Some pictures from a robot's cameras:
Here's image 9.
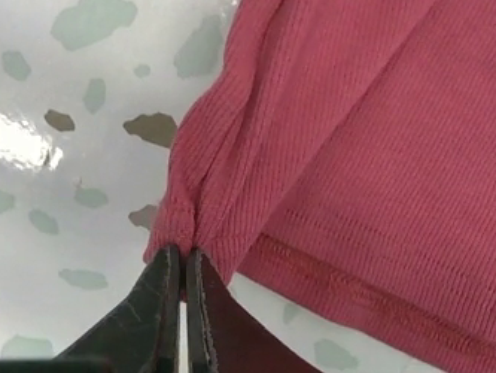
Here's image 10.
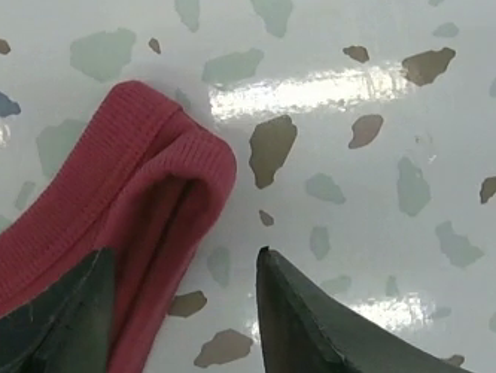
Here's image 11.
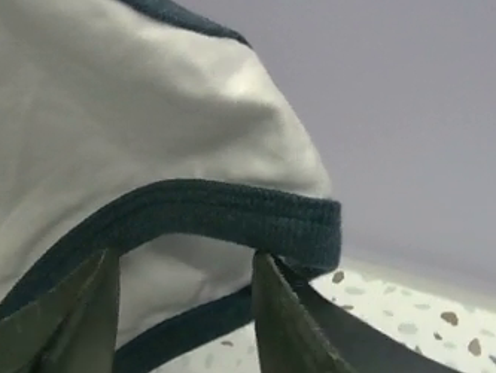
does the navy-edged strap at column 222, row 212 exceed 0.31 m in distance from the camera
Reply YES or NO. NO
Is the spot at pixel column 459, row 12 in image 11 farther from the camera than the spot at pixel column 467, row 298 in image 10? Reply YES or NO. YES
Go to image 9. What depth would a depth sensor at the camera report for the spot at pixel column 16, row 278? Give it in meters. 0.197 m
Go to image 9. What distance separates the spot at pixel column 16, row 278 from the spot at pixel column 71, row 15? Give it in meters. 0.091 m
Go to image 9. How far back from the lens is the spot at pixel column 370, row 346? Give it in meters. 0.210 m
